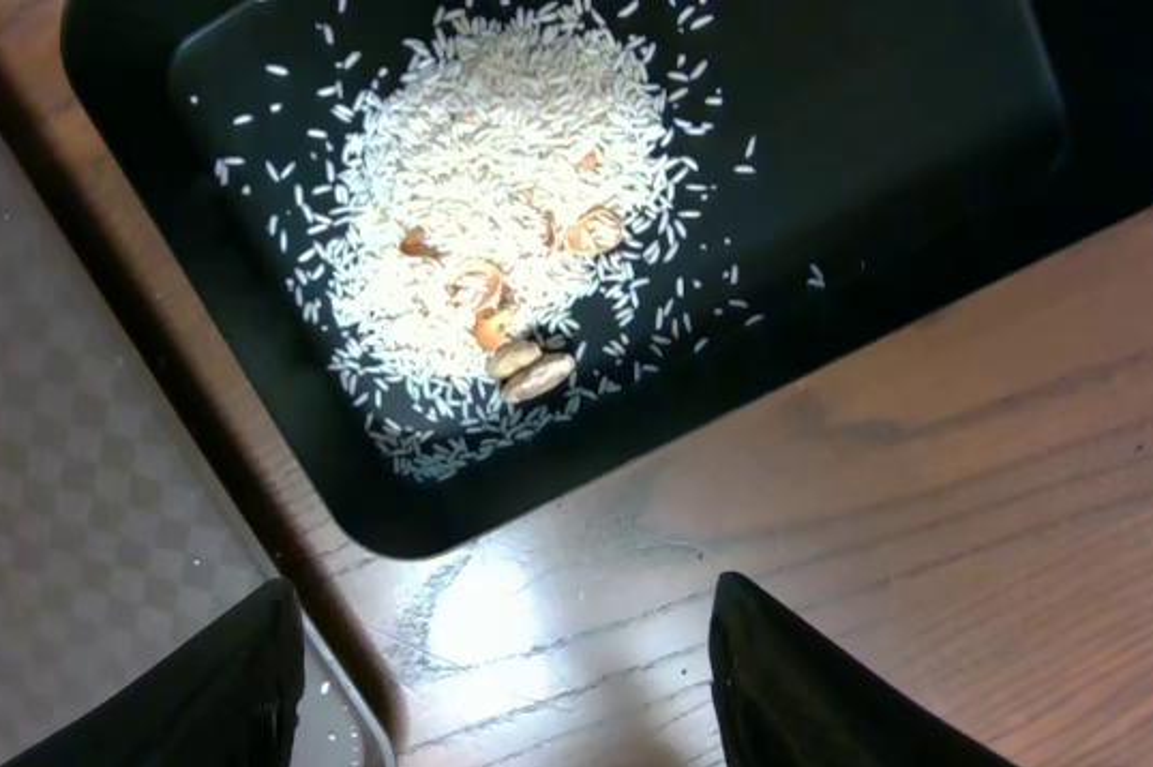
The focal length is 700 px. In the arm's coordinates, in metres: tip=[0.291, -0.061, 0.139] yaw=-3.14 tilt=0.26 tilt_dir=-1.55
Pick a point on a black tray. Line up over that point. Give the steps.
Black tray: pixel (939, 172)
Where the gripper would land: (497, 410)
Error right in the picture ≈ 0.143 m
Error up in the picture ≈ 0.081 m
Picture right, in the arm's axes = (cos(yaw), sin(yaw)) = (cos(-3.14), sin(-3.14)) = (-1.000, -0.002)
Picture up, in the arm's axes = (-sin(yaw), cos(yaw)) = (0.002, -1.000)
Move = error right × picture right + error up × picture up = 0.143 × (-1.000, -0.002) + 0.081 × (0.002, -1.000) = (-0.143, -0.081) m
Target = tip + move = (0.291, -0.061) + (-0.143, -0.081) = (0.148, -0.142) m
Length of the move = √((-0.143)² + (-0.081)²) = 0.164 m
Lined up before moving (within 0.02 m)? 0.164 ≥ 0.02, so no
